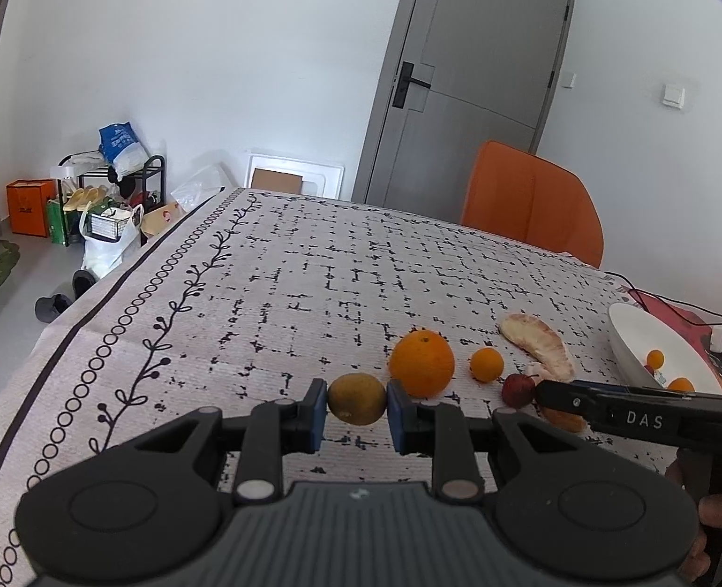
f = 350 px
Guess how far the kiwi located at <356, 399> is from the lens. Report lengths in centimetres. Just the number.
12.9
Guess how far the large orange located at <422, 365> is from the lens. Report lengths in centimetres. Just the number.
20.2
Guess how far the patterned tablecloth located at <315, 283> is from the lens. Report lengths in centimetres. Just the number.
29.6
Guess how far pixel <63, 281> is from the lens. Report lengths in centimetres. Just the number.
123.8
Guess how far pixel <633, 177> is from the lens. Report lengths in centimetres. Just the number.
93.9
Guess how far pixel <470, 218> is from the lens. Report lengths in centimetres. Just the number.
70.6
Tell me if pixel <511, 270> is farther away than pixel <445, 32>. (Y/N)
N.
How far off is pixel <316, 106> from whoever took this picture (centimetres)? Just the number.
148.0
